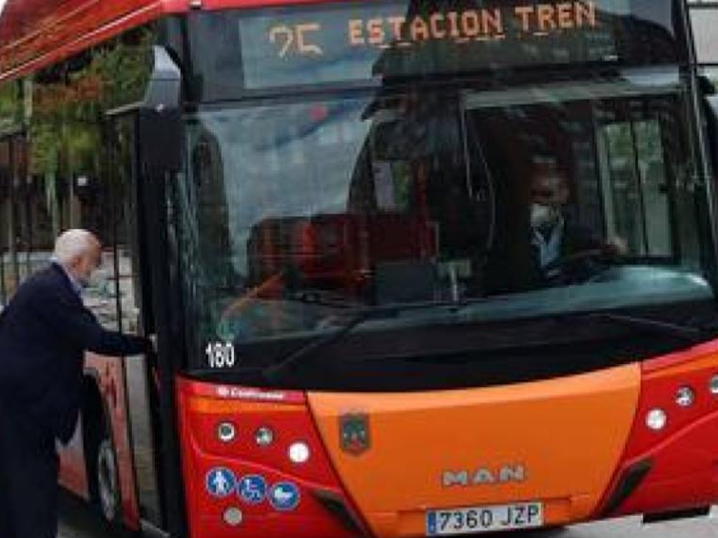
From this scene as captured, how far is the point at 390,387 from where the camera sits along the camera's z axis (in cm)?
751

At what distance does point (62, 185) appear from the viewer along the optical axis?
32.2ft

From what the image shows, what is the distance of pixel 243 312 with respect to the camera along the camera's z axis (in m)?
7.53

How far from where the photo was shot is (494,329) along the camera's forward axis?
25.0ft

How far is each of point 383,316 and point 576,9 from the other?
1.64 meters

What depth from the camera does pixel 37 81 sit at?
10.3m

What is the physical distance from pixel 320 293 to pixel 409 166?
67 cm

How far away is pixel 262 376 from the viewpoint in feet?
24.5

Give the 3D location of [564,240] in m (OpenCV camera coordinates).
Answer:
(0.90, -0.13, 7.76)

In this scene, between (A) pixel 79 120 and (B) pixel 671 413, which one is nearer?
(B) pixel 671 413

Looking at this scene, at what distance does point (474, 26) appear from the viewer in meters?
7.81

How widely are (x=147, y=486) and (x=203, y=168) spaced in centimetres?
165

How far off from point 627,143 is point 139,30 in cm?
227

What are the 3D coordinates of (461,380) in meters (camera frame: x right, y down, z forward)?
(0.44, 0.48, 7.58)

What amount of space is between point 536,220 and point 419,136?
630mm

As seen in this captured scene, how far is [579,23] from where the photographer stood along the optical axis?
7.87 metres

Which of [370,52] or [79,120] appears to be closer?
[370,52]

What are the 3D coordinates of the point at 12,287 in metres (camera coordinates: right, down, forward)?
(-2.22, 0.12, 11.43)

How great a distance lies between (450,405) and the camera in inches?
297

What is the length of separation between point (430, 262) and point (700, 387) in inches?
53.4
